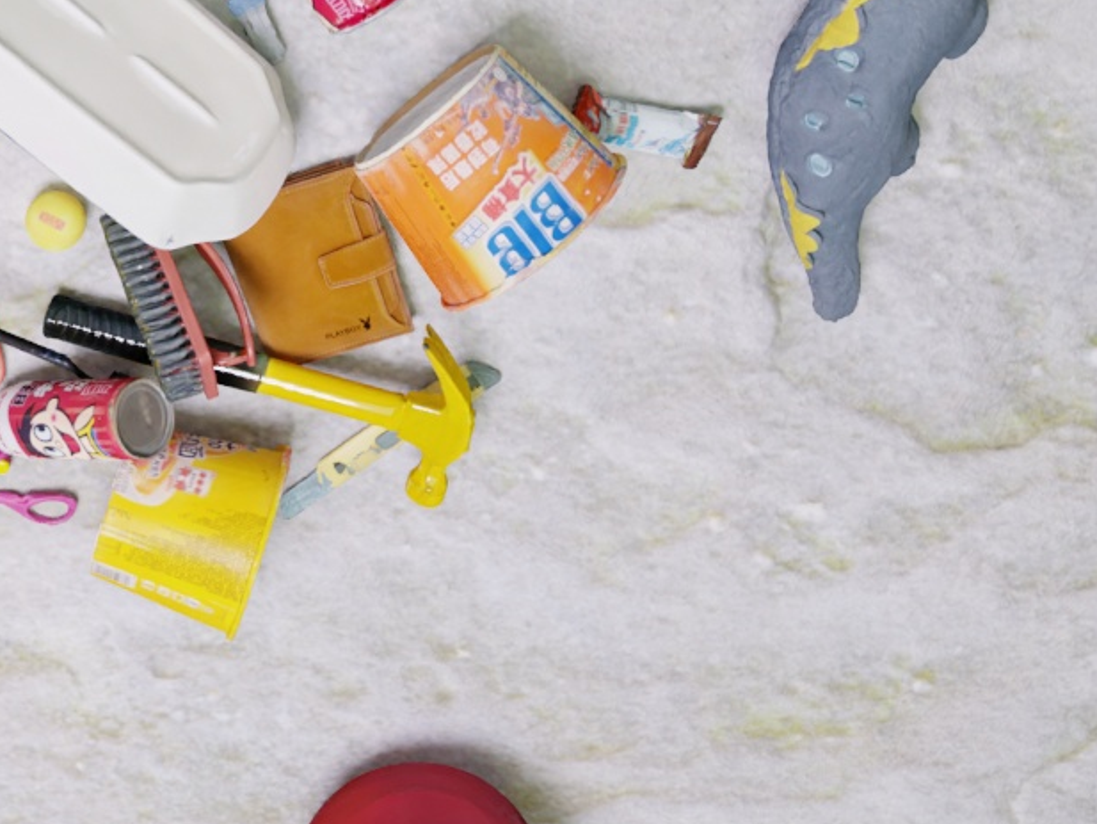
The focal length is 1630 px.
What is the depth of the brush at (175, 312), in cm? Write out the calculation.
Edge pixels: (106, 213), (175, 400)
Actual size across the line of sight ~ 12.9 cm
Size in the image = sqrt((175 - 106)**2 + (400 - 213)**2) = 199 px
Distance = focal length * actual size / size in the image = 1630 * 12.9 / 199 = 105.7 cm
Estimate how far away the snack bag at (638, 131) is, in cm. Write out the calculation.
Edge pixels: (572, 110), (711, 140)
Actual size across the line of sight ~ 9.4 cm
Size in the image = sqrt((711 - 572)**2 + (140 - 110)**2) = 142 px
Distance = focal length * actual size / size in the image = 1630 * 9.4 / 142 = 107.9 cm
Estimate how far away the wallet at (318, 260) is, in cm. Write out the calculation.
Edge pixels: (291, 175), (353, 350)
Actual size across the line of sight ~ 12.6 cm
Size in the image = sqrt((353 - 291)**2 + (350 - 175)**2) = 186 px
Distance = focal length * actual size / size in the image = 1630 * 12.6 / 186 = 110.4 cm
